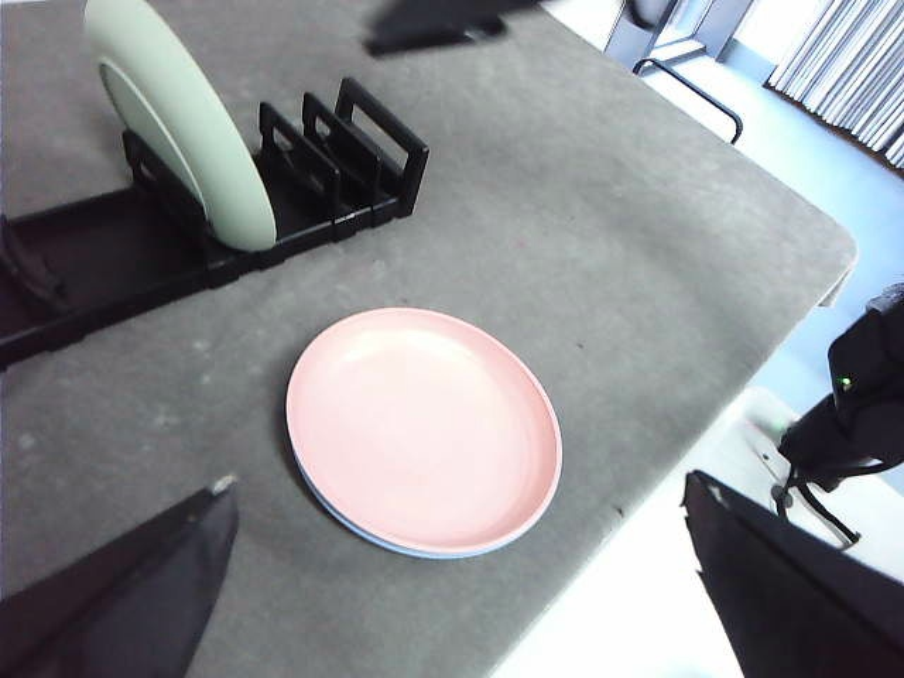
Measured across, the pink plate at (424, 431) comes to 199 millimetres.
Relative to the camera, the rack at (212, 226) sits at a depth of 469 millimetres.
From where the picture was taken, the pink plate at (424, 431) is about 479 millimetres away.
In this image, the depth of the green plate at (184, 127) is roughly 379 millimetres.
